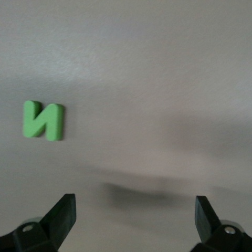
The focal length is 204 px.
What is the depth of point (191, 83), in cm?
16.3
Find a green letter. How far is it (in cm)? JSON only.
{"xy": [43, 120], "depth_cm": 17.0}
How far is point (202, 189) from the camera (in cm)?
17.5
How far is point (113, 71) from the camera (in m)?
0.167
